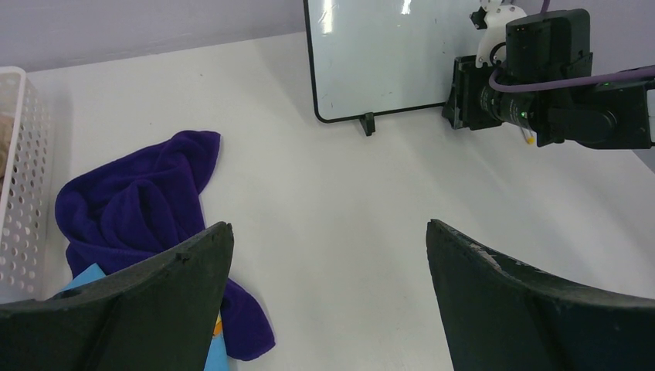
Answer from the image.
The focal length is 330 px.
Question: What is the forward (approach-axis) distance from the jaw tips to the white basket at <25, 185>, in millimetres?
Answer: About 155 millimetres

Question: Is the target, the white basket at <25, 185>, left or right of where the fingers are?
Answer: Left

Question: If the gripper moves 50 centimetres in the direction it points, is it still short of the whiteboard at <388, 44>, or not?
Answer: No

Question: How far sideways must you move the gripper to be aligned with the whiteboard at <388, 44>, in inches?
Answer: 3.3 inches right

